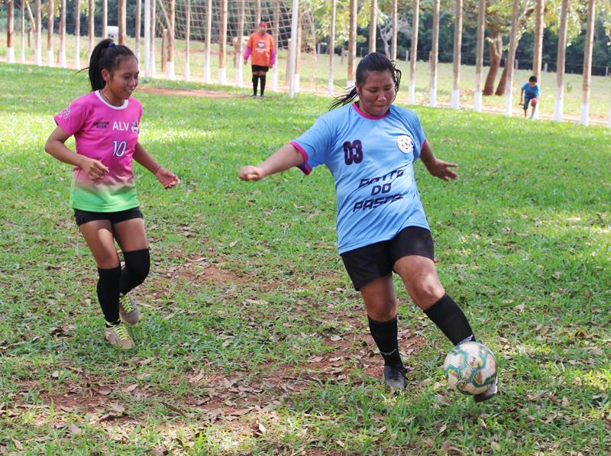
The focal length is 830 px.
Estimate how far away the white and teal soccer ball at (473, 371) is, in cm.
419.1
